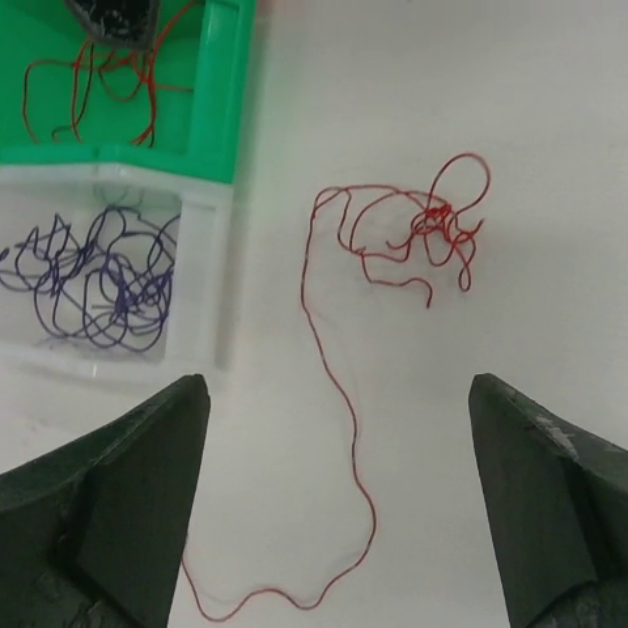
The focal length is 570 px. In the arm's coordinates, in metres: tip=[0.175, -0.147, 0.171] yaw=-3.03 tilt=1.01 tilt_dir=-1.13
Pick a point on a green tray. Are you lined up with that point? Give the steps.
Green tray: at (29, 26)
Where the gripper would land if lowered vertically: (484, 364)
Error right in the image ≈ -0.291 m
Error up in the image ≈ 0.229 m
Image right, in the arm's axes = (cos(yaw), sin(yaw)) = (cos(-3.03), sin(-3.03)) = (-0.994, -0.111)
Image up, in the arm's axes = (-sin(yaw), cos(yaw)) = (0.111, -0.994)
Move = error right × image right + error up × image up = -0.291 × (-0.994, -0.111) + 0.229 × (0.111, -0.994) = (0.315, -0.195) m
Goal = tip + move = (0.175, -0.147) + (0.315, -0.195) = (0.490, -0.342) m
Length of the move = √(0.315² + (-0.195)²) = 0.370 m
Lined up (within 0.02 m)? 0.370 ≥ 0.02, so no
